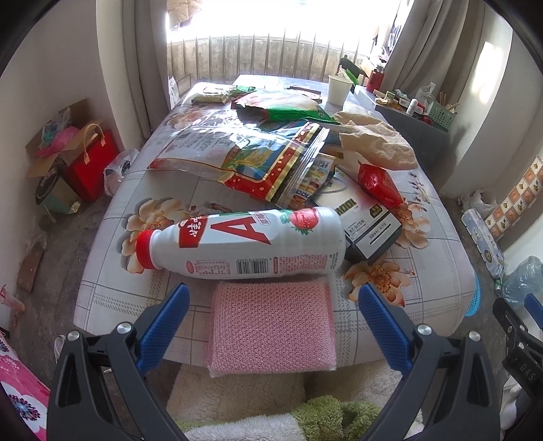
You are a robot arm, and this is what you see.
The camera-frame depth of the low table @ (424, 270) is twenty-two centimetres.
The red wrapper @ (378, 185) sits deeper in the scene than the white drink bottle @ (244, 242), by seven centimetres.
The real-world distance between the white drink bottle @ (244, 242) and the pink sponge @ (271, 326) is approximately seven centimetres.
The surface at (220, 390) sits eighteen centimetres from the camera.
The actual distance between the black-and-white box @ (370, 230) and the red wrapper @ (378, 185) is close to six centimetres.
